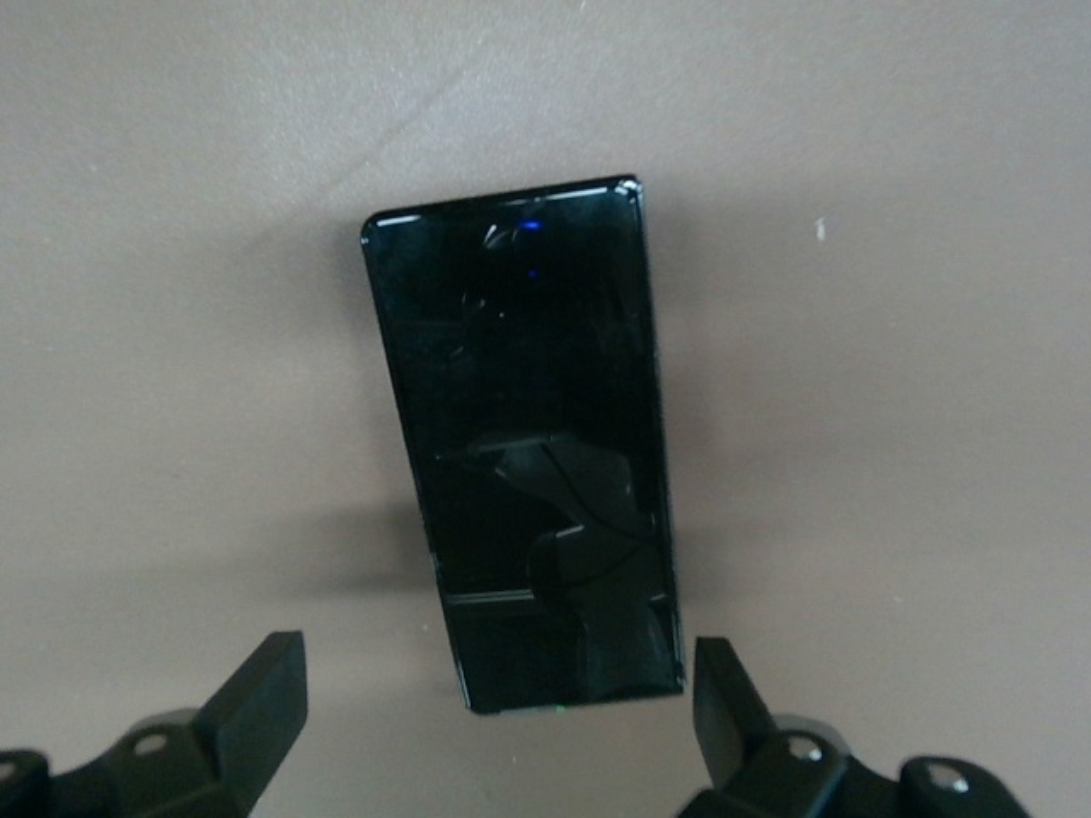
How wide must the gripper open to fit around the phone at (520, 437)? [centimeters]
Looks like 7.0 cm.
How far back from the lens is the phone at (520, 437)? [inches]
The camera is 7.0 in from the phone at (520, 437).
